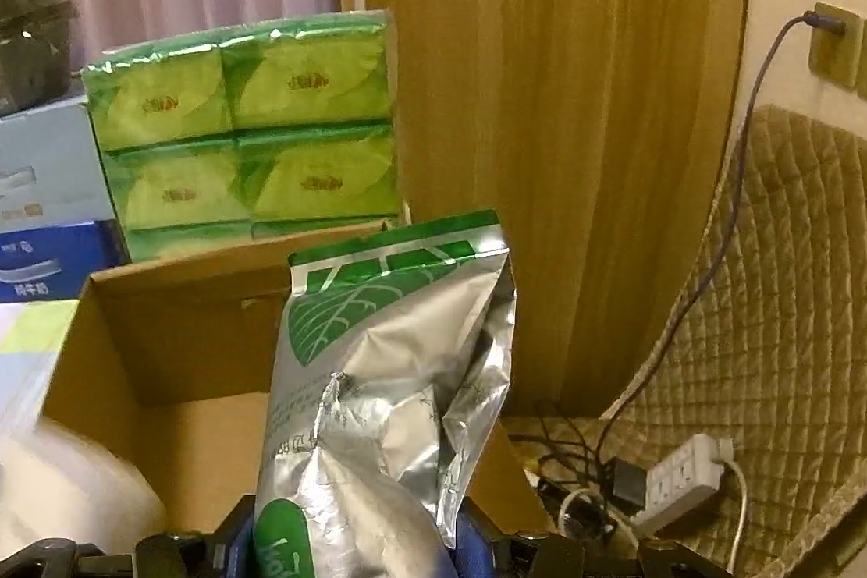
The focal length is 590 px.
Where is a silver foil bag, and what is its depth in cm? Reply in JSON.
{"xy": [389, 383], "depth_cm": 12.6}
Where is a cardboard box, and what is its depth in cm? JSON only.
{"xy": [30, 168], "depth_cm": 47.9}
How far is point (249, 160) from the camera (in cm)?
45.8
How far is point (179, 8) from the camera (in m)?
1.22
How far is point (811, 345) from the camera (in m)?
0.46
